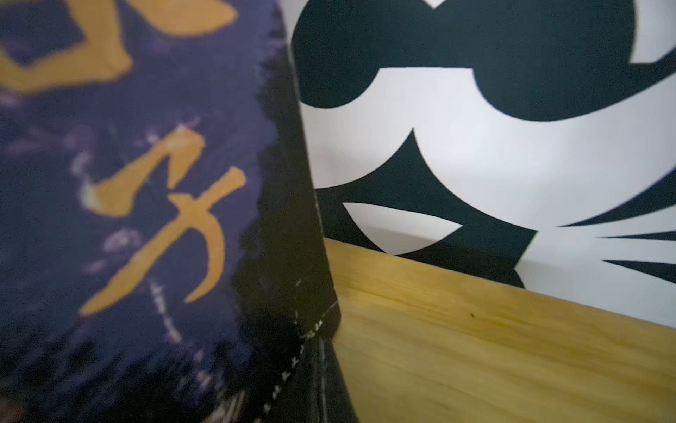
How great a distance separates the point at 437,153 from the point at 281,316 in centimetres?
18.0

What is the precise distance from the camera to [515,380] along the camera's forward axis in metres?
0.097

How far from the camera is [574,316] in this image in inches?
4.48

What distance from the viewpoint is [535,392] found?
0.307 ft

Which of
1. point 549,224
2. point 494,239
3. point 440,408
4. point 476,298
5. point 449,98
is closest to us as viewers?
point 440,408

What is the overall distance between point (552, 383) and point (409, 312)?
0.189 feet

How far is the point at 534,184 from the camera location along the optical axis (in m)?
0.185

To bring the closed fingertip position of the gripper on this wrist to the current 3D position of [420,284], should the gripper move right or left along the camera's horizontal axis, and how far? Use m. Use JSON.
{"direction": "right", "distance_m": 0.055}

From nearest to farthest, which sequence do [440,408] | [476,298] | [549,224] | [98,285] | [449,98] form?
[98,285] < [440,408] < [476,298] < [449,98] < [549,224]

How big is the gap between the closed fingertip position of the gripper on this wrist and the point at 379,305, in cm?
4.3

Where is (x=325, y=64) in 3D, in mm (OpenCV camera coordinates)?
(3, -112, 190)

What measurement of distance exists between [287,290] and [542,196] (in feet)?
0.719

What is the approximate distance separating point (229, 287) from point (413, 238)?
0.760 ft

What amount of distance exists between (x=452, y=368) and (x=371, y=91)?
0.178 m

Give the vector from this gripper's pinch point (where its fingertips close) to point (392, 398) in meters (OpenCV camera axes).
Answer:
(0.029, 0.019, 0.001)

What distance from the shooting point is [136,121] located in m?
0.040

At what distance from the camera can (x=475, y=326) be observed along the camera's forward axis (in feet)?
0.372

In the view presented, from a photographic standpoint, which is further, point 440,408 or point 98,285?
point 440,408

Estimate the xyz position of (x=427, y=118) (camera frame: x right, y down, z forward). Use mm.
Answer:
(82, -70, 186)

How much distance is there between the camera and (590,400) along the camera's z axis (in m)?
0.091

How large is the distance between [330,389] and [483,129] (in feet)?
0.631

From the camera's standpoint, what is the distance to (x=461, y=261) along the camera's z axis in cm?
25.0

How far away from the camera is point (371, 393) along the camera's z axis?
0.208ft

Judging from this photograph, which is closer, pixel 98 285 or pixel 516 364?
pixel 98 285

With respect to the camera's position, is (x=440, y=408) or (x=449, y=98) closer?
(x=440, y=408)

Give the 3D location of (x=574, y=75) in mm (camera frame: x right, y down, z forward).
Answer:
(152, -78, 143)

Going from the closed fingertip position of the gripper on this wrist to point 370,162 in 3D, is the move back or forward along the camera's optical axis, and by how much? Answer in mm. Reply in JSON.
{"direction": "forward", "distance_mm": 131}
